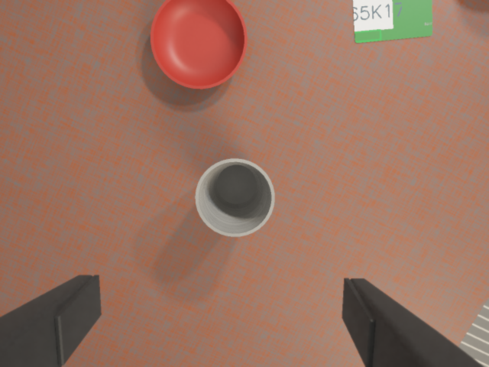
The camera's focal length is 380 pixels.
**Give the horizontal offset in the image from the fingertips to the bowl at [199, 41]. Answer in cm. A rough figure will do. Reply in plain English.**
Taken left-right from the claw, the bowl is located 4 cm left.

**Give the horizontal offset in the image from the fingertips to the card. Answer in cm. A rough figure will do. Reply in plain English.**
Taken left-right from the claw, the card is located 17 cm right.

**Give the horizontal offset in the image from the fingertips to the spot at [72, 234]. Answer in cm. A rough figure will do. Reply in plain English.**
Taken left-right from the claw, the spot at [72, 234] is located 20 cm left.

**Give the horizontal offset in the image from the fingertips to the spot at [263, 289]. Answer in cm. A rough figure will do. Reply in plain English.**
Taken left-right from the claw, the spot at [263, 289] is located 3 cm right.

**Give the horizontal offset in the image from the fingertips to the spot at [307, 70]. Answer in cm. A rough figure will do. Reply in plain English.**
Taken left-right from the claw, the spot at [307, 70] is located 8 cm right.

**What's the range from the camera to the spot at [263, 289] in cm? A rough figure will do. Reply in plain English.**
Seen from the camera, the spot at [263, 289] lies at a depth of 46 cm.

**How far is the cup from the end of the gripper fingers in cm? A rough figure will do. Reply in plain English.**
The distance from the fingertips to the cup is 28 cm.

